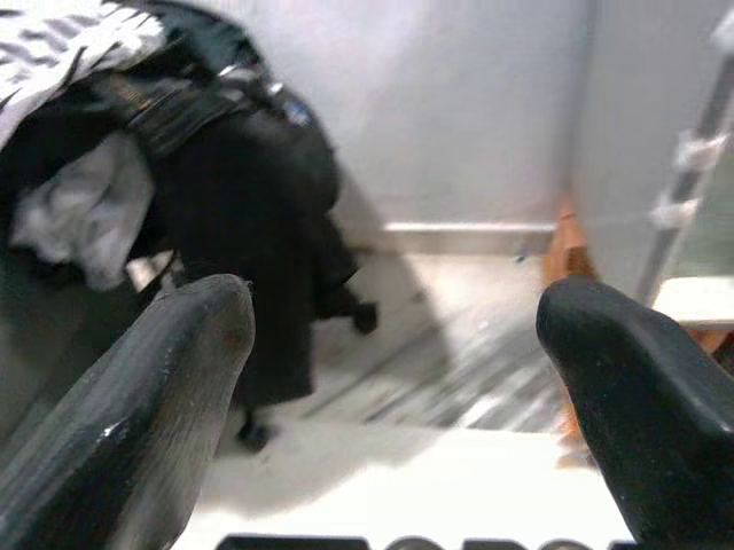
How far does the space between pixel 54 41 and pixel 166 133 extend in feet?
0.55

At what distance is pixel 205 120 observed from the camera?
0.50m

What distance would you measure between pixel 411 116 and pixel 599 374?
0.97 m

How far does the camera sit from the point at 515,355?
37.81 inches

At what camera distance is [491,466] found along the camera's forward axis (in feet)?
2.67

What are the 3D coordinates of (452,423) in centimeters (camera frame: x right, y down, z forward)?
(15.7, 28.2, 87.5)

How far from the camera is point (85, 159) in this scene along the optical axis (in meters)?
0.54

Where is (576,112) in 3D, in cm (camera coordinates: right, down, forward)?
(41.3, -32.1, 92.2)

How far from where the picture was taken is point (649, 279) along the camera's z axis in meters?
0.63

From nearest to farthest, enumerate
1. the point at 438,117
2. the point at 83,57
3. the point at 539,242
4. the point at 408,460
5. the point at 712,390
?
the point at 712,390 → the point at 83,57 → the point at 408,460 → the point at 438,117 → the point at 539,242

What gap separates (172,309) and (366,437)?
2.808 feet

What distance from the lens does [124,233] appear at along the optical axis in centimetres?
57.3

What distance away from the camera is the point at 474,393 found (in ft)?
2.99

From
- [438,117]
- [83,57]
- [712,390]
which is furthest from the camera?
[438,117]

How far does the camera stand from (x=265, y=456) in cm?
87.1

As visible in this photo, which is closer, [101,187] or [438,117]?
[101,187]

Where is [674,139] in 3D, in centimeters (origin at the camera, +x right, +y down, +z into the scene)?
(35.3, -15.5, 53.2)

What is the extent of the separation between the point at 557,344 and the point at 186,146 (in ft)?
1.62

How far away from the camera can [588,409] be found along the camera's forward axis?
3.23 inches

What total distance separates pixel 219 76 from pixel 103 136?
16.7 centimetres

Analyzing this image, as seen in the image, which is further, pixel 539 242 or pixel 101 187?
pixel 539 242

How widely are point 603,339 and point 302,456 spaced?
867 millimetres

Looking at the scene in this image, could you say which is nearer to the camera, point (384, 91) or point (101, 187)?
point (101, 187)
